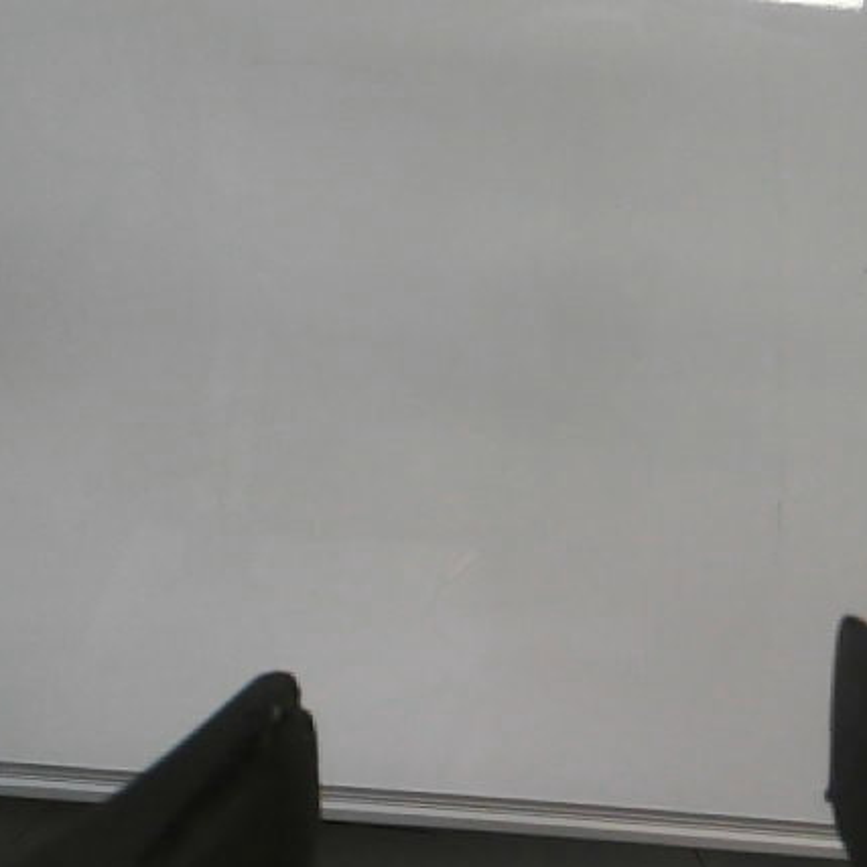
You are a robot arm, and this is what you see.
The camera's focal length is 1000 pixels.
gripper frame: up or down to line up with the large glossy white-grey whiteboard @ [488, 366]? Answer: Move the gripper down.
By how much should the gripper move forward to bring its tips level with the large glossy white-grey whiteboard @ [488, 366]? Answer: 25.5 centimetres or so.
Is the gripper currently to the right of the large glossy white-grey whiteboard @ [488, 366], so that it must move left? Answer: Yes
